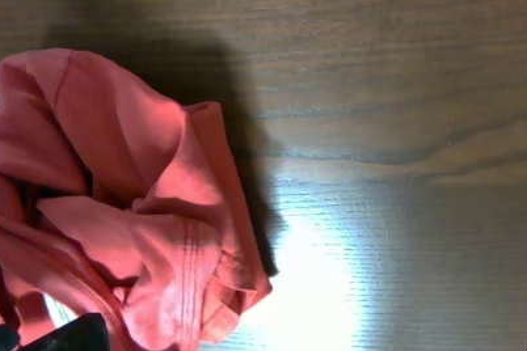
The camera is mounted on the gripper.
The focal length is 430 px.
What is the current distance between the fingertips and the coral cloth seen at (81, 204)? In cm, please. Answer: 20.0
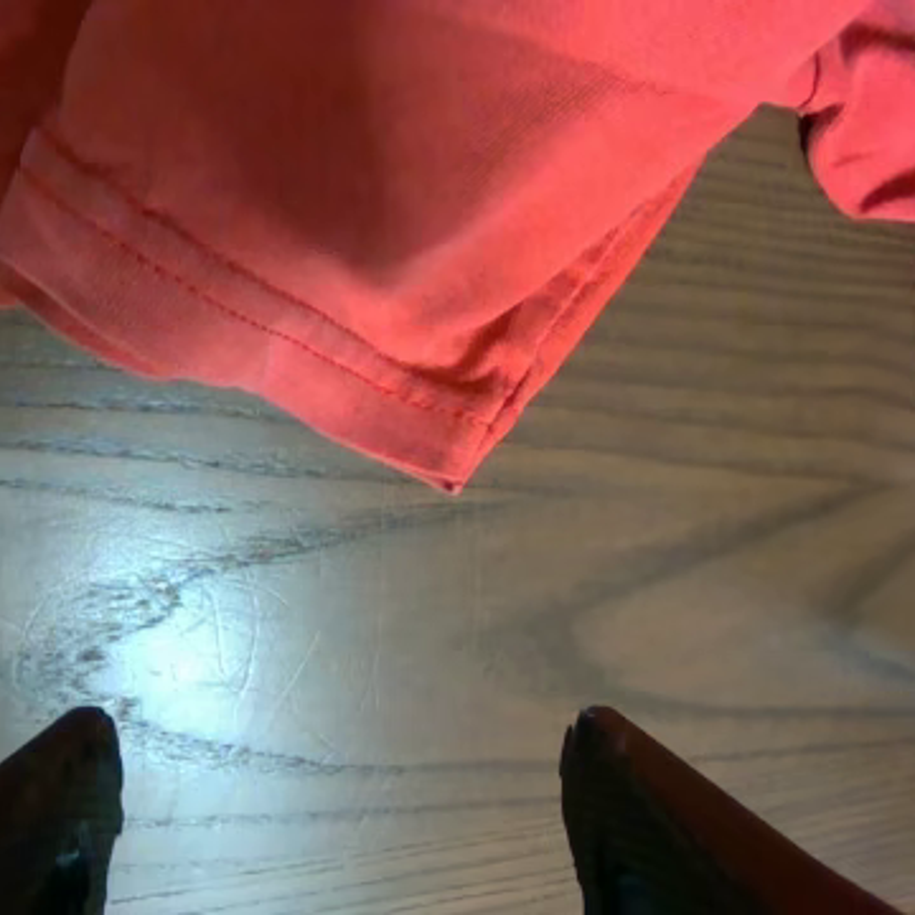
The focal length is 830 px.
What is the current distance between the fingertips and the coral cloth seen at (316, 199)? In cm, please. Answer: 7.7
